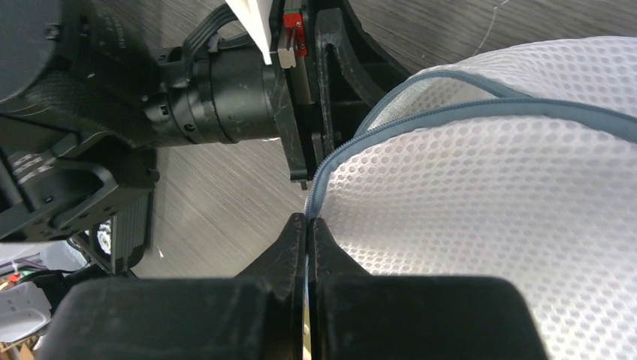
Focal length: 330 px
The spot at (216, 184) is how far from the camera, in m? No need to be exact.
0.37 m
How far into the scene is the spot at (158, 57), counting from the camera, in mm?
166 mm
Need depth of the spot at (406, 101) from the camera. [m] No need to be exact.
0.14 m
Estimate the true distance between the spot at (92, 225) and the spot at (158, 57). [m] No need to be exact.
0.12 m
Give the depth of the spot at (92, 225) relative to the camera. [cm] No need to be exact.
20 cm
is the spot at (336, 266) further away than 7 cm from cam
yes
